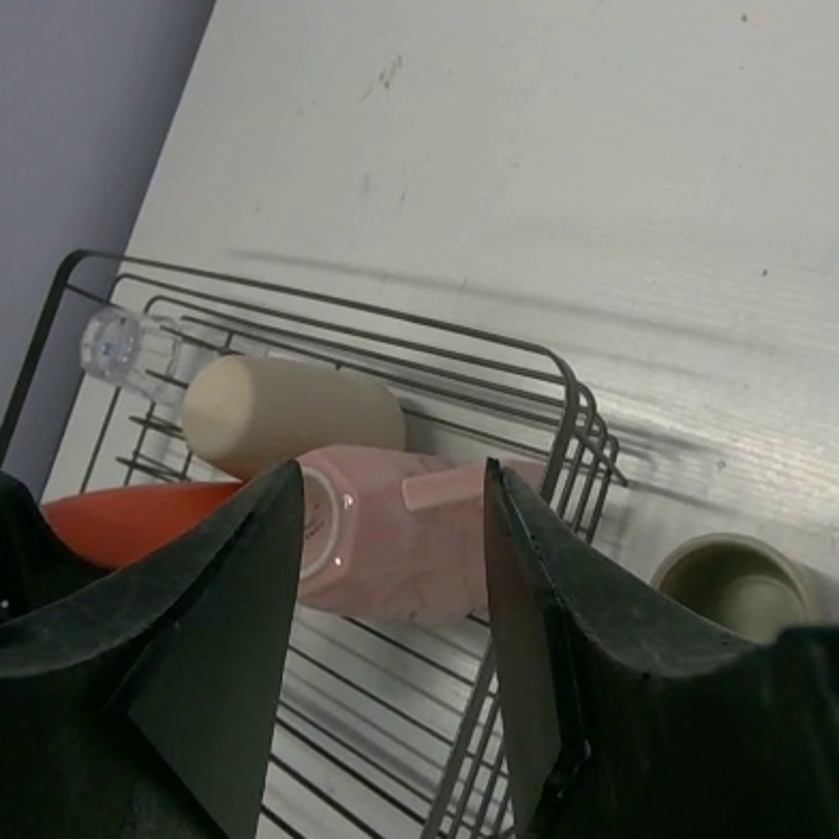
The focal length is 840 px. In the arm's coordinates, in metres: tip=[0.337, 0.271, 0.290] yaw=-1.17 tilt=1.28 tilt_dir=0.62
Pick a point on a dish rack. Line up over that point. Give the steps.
Dish rack: at (386, 790)
Where the gripper would land: (787, 594)
Offset right in the picture ≈ -0.221 m
Offset up in the picture ≈ -0.091 m
Picture right, in the arm's axes = (cos(yaw), sin(yaw)) = (cos(-1.17), sin(-1.17)) = (0.390, -0.921)
Picture up, in the arm's axes = (-sin(yaw), cos(yaw)) = (0.921, 0.390)
Move = offset right × picture right + offset up × picture up = -0.221 × (0.390, -0.921) + (-0.091) × (0.921, 0.390) = (-0.170, 0.168) m
New position = tip + move = (0.337, 0.271) + (-0.170, 0.168) = (0.167, 0.439) m
Distance to move = √((-0.170)² + 0.168²) = 0.239 m
Lined up already (within 0.02 m)? 0.239 ≥ 0.02, so no
